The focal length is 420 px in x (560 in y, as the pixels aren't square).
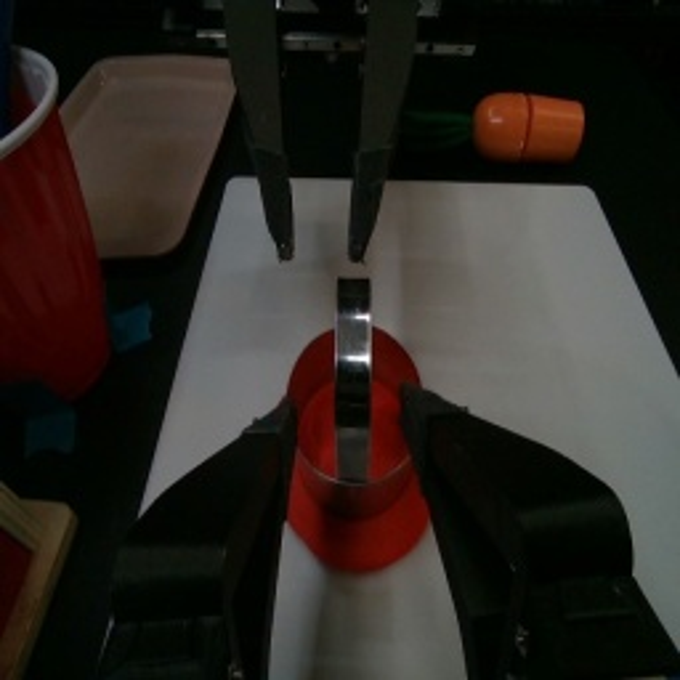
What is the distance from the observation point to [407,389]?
139 mm

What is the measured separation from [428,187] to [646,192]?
0.523 ft

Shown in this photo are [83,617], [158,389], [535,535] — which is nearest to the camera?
[535,535]

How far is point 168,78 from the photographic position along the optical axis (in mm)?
389

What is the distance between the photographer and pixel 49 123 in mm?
157

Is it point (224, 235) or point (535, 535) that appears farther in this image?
point (224, 235)

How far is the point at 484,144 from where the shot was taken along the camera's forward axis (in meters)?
0.299

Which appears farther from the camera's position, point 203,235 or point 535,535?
point 203,235

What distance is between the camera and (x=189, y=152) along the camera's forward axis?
1.079ft

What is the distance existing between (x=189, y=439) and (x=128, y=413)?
3.8cm

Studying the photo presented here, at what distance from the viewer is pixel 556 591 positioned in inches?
2.80

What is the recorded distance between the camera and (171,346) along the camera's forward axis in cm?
23.2

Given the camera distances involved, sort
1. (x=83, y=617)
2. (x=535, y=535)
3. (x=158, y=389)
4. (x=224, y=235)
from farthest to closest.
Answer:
(x=224, y=235) > (x=158, y=389) > (x=83, y=617) > (x=535, y=535)

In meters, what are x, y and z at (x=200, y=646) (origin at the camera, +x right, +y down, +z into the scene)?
(-0.023, 0.037, 0.067)

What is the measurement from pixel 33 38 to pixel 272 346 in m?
0.447

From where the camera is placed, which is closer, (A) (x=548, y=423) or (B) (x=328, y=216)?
(A) (x=548, y=423)

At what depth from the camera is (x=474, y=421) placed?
0.110 m

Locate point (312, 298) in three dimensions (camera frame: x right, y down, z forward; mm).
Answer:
(-18, -21, 246)

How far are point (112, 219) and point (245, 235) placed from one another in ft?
0.326

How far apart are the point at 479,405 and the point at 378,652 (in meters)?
0.099

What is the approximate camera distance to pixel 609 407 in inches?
8.10

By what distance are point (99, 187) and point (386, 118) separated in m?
0.254

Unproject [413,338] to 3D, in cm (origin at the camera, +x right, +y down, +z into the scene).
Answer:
(3.9, -0.3, 23.0)
